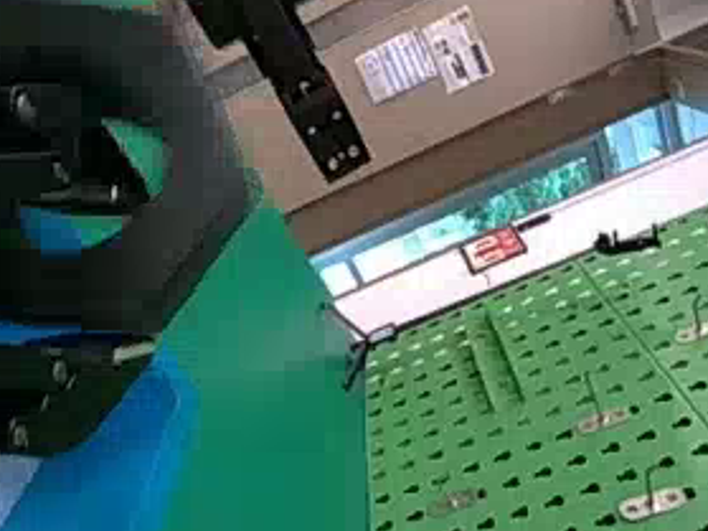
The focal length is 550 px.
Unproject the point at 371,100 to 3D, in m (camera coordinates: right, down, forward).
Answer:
(0.090, -0.816, 2.724)

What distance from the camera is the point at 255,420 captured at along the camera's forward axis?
65.8 cm

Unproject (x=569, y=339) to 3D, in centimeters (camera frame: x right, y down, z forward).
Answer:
(38.1, 13.0, 94.8)

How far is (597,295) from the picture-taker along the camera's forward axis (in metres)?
1.006

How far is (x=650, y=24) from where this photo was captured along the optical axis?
259.4 centimetres

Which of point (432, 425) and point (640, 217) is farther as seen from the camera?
point (640, 217)

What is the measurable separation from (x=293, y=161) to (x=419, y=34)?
872 millimetres

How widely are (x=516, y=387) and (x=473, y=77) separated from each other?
2130 millimetres

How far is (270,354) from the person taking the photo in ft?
2.611

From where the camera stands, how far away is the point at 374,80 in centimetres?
268.8

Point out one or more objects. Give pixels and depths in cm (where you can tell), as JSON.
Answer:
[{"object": "nut", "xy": [199, 204]}, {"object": "bin", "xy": [148, 471], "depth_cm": 29.4}]

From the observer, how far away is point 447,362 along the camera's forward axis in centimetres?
105.3

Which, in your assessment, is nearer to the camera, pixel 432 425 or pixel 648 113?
pixel 432 425

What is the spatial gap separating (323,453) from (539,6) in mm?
2495

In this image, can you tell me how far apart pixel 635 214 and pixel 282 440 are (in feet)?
3.540

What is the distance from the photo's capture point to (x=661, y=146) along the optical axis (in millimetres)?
2946

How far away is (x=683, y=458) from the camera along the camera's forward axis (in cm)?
67.7

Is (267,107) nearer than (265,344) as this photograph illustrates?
No
